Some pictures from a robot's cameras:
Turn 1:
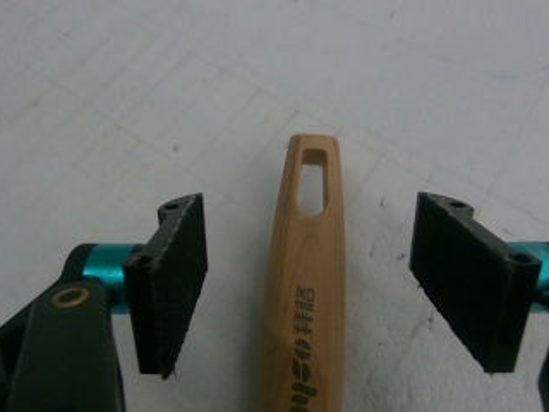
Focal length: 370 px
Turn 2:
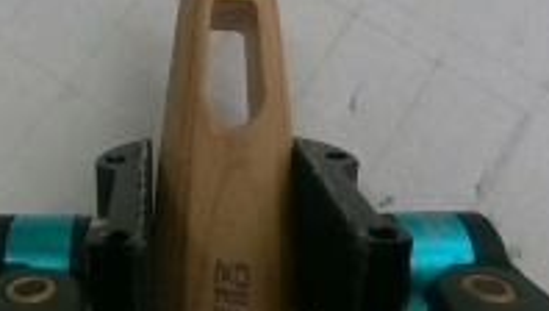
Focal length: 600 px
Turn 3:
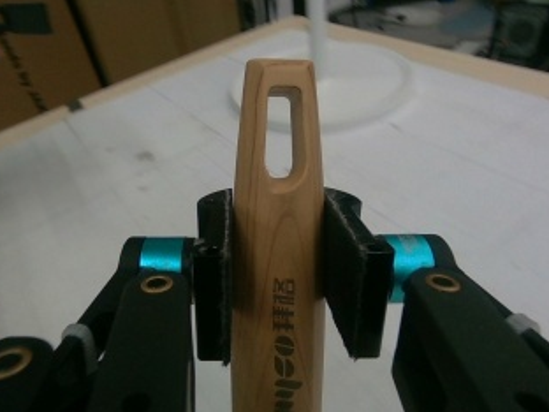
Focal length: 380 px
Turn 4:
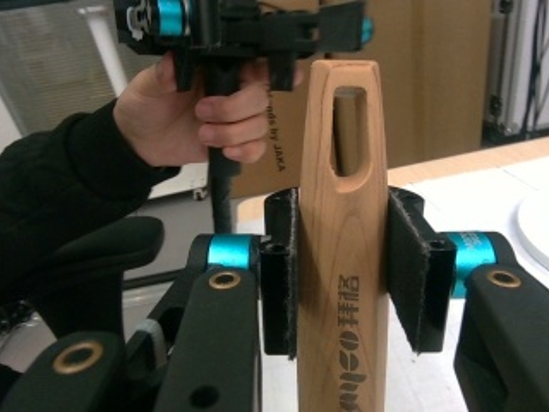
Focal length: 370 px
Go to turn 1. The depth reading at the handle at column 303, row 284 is 102mm.
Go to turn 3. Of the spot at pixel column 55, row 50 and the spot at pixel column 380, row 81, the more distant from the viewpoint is the spot at pixel column 55, row 50.
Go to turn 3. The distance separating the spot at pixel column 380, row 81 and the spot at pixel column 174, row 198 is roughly 260mm.
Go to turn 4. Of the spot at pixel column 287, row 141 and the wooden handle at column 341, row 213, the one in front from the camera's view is the wooden handle at column 341, row 213.
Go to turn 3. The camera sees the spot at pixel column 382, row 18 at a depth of 2560mm.
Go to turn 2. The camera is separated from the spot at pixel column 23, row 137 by 111mm.
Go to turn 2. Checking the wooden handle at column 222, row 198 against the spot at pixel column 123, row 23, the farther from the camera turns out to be the spot at pixel column 123, row 23.
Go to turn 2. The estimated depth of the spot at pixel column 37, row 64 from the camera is 116mm.
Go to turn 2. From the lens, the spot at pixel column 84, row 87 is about 117mm away.
